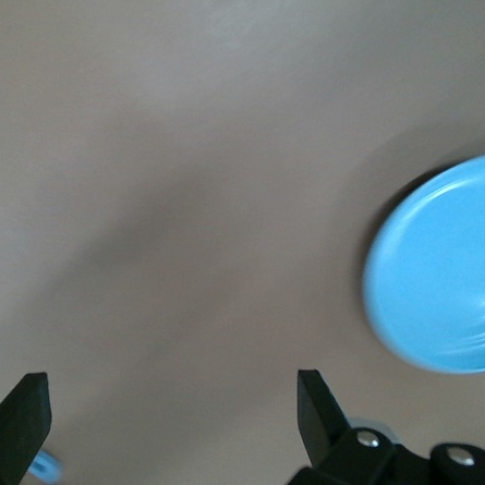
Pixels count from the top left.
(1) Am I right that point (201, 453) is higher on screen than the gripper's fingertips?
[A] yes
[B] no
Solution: B
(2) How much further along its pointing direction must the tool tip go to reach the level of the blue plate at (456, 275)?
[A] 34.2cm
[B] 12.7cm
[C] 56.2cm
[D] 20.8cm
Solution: D
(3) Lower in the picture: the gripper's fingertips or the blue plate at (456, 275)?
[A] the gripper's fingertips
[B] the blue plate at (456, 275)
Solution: A
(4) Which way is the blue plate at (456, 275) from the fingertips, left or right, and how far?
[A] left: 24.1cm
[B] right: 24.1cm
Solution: B
